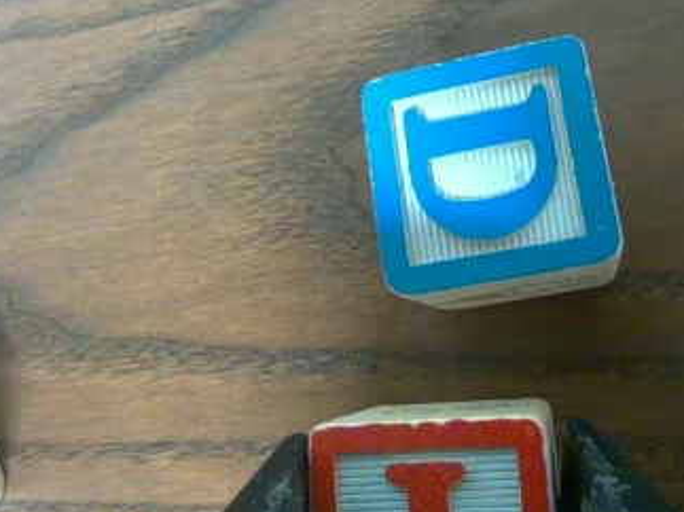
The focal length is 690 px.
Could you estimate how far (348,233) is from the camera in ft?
0.407

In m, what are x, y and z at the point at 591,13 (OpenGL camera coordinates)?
(0.044, 0.042, -0.114)

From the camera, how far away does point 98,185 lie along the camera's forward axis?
5.69 inches

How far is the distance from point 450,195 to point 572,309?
0.036 m

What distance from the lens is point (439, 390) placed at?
0.375 feet

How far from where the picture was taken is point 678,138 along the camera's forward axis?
106mm

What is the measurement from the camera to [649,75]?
4.31 inches

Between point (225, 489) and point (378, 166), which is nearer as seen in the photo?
point (378, 166)

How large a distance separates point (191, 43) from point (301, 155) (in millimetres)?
35

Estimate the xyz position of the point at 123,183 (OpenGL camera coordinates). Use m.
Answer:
(-0.043, 0.015, -0.142)

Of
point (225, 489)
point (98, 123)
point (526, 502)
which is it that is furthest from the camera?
point (98, 123)

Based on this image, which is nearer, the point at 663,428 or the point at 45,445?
the point at 663,428

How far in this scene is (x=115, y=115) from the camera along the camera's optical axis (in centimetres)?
14.6

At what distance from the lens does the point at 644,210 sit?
0.350 ft

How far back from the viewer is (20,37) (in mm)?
158

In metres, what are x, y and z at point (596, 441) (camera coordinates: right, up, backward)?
(0.032, -0.023, -0.083)

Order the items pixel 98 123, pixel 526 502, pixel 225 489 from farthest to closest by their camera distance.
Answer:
pixel 98 123
pixel 225 489
pixel 526 502

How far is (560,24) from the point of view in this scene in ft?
0.381

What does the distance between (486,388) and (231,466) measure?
1.87 inches

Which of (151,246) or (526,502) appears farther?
(151,246)

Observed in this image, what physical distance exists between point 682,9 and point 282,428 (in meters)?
0.100

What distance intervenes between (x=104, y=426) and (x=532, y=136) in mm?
97
